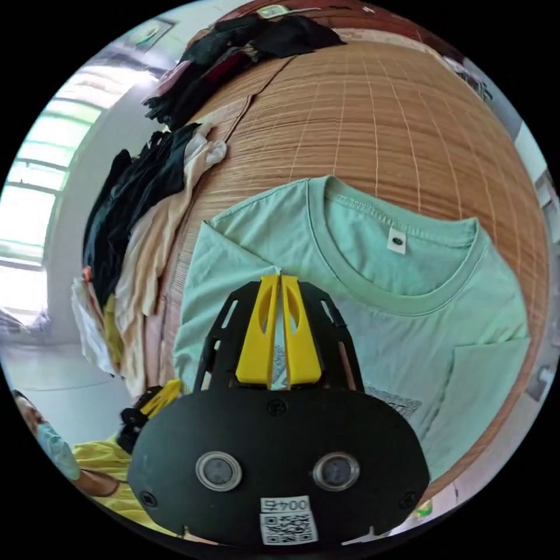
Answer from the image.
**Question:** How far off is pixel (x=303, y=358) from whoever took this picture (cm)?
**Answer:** Approximately 6.6 cm

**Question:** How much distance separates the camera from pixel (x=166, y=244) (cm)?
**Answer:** Approximately 28.6 cm

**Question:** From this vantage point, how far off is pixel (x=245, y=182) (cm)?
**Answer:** Approximately 22.6 cm

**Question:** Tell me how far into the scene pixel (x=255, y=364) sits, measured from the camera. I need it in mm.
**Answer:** Approximately 63 mm

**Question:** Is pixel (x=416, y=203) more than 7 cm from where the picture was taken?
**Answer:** Yes

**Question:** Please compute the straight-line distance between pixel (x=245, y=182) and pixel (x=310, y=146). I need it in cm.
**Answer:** Approximately 11.5 cm

